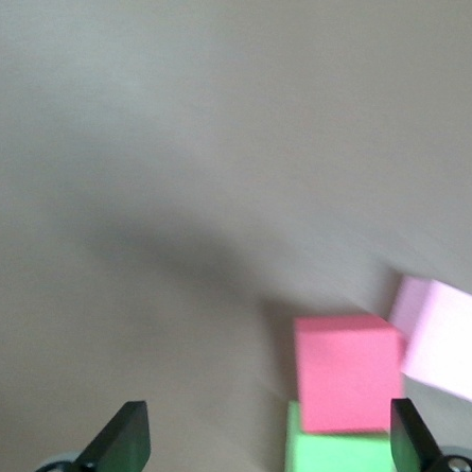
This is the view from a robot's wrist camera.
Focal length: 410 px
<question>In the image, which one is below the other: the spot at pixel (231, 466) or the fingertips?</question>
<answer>the spot at pixel (231, 466)</answer>
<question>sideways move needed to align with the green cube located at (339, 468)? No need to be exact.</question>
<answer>right by 4cm</answer>
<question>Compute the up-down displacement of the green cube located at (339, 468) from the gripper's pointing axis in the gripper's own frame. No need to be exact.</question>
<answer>down by 7cm</answer>
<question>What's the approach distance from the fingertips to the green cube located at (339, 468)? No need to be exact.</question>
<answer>around 6cm</answer>
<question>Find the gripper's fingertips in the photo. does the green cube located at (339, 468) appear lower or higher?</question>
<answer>lower</answer>
